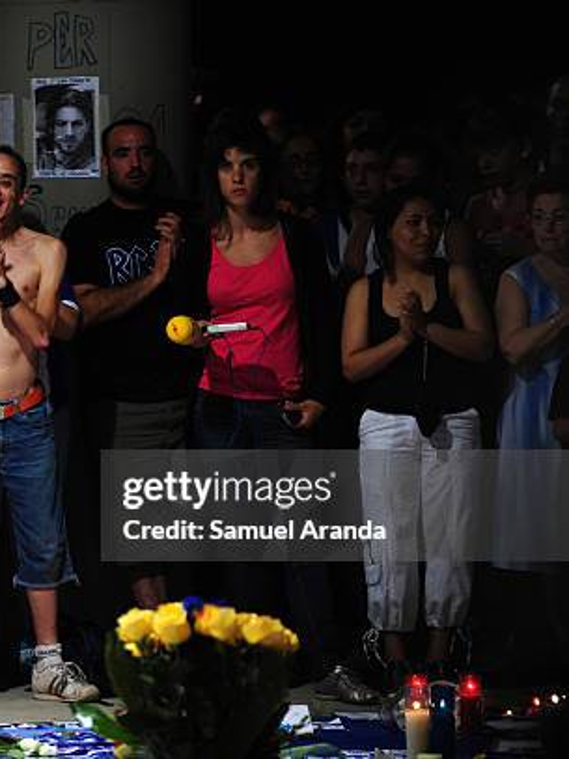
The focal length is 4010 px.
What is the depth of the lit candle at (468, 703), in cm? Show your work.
Edge pixels: (469, 673), (469, 734)
True span ≈ 19.0 cm
Span in pixels = 734 - 673 = 61 px
Depth = focal length × true span / span in pixels = 4010 × 19.0 / 61 = 1249.0 cm
